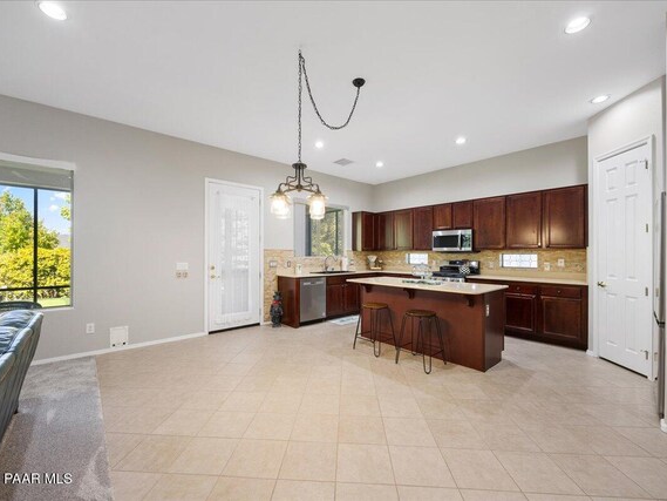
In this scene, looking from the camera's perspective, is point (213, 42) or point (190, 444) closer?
point (190, 444)

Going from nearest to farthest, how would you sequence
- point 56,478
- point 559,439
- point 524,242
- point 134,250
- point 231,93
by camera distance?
1. point 56,478
2. point 559,439
3. point 231,93
4. point 134,250
5. point 524,242

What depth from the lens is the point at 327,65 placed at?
8.96 ft

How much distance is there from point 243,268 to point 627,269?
517 centimetres

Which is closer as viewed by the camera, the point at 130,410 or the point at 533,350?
the point at 130,410

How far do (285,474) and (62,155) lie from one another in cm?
425

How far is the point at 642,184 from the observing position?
3173 millimetres

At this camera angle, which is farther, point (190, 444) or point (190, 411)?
point (190, 411)

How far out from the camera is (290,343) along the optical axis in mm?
4295

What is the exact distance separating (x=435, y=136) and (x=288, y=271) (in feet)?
11.3

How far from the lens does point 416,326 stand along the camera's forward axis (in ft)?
12.8

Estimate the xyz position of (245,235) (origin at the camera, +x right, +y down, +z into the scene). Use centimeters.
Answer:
(-154, -27, 515)

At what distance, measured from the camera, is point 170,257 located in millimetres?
4315

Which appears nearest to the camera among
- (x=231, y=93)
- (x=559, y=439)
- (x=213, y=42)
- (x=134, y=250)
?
(x=559, y=439)

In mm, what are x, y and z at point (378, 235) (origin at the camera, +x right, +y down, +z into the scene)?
(1067, -369, 7144)

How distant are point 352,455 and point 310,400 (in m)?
0.78

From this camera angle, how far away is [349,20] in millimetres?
2223

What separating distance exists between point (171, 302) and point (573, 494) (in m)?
4.59

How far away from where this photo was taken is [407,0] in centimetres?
205

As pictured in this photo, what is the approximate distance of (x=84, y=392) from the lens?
107 inches

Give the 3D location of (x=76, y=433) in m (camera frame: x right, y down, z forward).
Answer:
(-1.85, 1.32, 2.12)

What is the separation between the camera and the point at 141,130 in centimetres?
408

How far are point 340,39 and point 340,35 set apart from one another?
0.04 m
